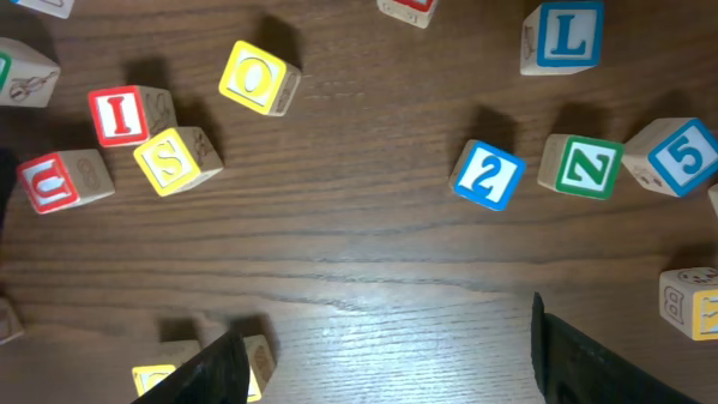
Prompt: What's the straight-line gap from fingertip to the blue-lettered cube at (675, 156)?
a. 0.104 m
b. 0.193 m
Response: b.

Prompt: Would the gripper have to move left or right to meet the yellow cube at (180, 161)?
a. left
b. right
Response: a.

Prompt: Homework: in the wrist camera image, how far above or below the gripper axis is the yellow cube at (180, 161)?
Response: Up 0.008 m.

